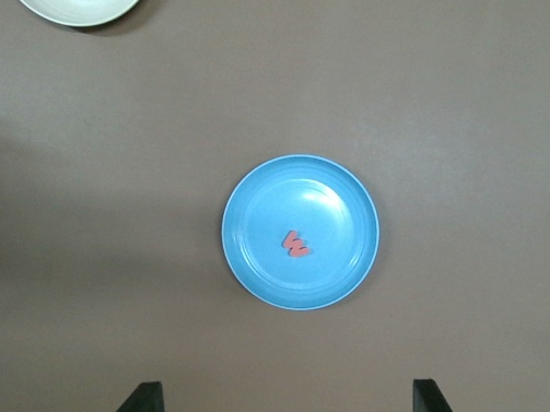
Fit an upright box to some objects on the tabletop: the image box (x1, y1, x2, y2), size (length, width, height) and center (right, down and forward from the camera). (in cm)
1. blue plate: [222, 155, 379, 310]; [19.3, 19.3, 1.9]; [3.3, 3.5, 54.5] cm

